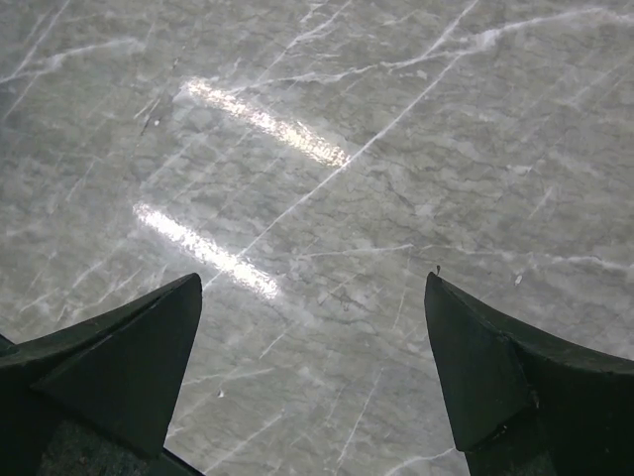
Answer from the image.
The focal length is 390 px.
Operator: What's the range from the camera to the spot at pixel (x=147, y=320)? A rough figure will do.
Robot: About 4 inches.
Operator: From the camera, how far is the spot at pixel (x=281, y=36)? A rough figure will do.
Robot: About 13 inches.
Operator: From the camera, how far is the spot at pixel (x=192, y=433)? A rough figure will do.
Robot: About 13 inches.
